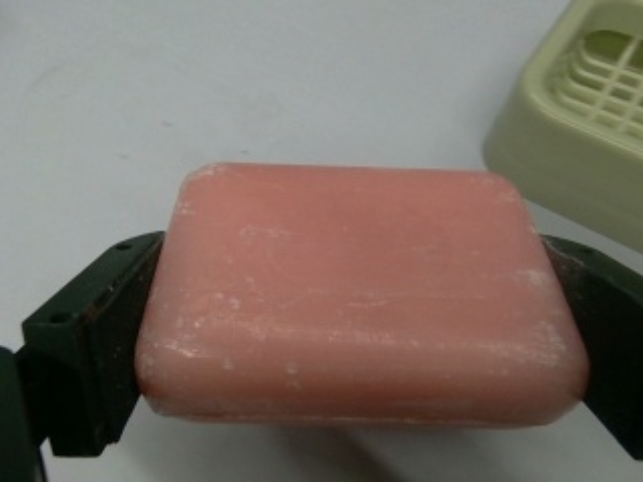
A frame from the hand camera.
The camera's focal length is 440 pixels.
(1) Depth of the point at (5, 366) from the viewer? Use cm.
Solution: 5.9 cm
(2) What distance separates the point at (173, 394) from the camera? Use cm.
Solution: 6.6 cm
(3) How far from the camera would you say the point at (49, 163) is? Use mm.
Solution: 168 mm
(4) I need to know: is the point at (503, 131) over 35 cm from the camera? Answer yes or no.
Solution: no
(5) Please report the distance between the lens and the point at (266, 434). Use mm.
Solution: 118 mm
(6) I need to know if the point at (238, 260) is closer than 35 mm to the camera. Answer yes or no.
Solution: no
